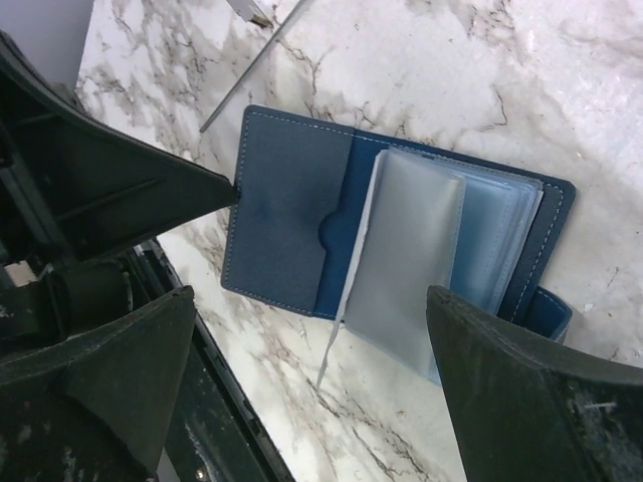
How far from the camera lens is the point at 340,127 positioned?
18.7cm

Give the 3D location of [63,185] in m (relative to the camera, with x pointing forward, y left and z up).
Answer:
(0.167, 0.112, 0.025)

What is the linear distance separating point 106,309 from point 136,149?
0.773ft

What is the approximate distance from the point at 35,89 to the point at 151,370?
11.9 cm

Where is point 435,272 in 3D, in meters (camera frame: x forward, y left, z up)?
(0.167, -0.047, -0.012)

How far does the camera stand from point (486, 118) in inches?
6.52

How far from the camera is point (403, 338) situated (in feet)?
0.612

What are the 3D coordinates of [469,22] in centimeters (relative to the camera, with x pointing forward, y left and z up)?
(16.6, -6.2, 9.4)

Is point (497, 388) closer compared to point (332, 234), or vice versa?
point (497, 388)

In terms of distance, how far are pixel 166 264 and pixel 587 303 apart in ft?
1.045

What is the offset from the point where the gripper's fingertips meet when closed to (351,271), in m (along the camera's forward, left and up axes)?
(0.053, -0.019, 0.005)

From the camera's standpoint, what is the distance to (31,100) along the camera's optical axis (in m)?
0.153

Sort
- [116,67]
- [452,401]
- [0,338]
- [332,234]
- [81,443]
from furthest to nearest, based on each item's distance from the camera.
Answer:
[116,67] → [0,338] → [332,234] → [452,401] → [81,443]

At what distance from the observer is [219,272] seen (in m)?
0.300

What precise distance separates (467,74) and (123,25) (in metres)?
0.337

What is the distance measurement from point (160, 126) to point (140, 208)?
0.179 meters

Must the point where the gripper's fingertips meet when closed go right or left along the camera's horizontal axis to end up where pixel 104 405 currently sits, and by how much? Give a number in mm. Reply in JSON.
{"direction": "left", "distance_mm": 44}

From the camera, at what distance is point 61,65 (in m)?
0.475

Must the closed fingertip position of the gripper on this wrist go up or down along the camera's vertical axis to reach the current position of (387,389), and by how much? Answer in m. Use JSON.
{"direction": "down", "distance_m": 0.059}

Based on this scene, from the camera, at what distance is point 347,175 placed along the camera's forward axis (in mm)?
190

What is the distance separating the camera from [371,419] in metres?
0.222

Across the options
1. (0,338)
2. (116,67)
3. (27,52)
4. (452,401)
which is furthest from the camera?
(27,52)

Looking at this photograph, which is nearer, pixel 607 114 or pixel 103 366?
pixel 103 366

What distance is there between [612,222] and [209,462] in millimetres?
343

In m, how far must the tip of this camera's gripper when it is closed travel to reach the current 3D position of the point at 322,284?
0.063

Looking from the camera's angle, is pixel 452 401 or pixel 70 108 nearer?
pixel 452 401

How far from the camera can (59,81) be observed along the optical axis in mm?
488
